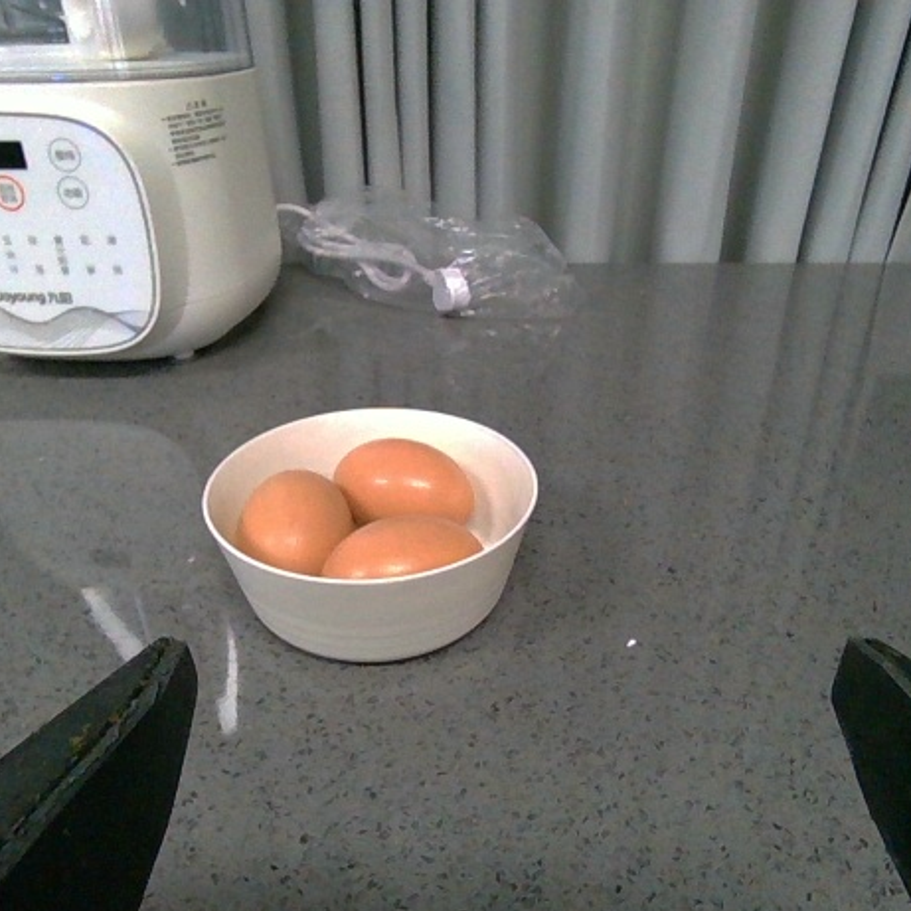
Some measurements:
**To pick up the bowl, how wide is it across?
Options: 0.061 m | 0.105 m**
0.105 m

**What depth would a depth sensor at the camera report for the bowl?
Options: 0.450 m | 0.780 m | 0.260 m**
0.260 m

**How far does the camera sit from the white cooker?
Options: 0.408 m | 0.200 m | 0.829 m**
0.408 m

